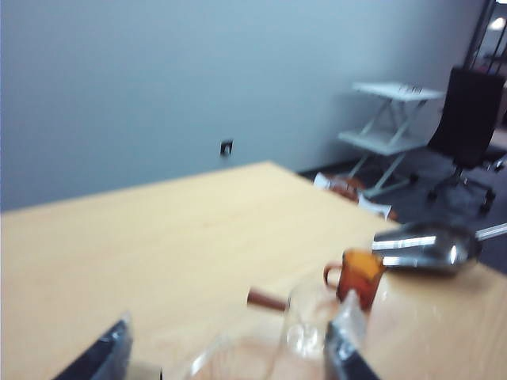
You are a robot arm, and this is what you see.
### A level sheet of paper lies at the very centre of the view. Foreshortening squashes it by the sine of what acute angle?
25°.

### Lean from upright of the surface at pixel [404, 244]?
68°.

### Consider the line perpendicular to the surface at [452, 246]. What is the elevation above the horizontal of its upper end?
60°.

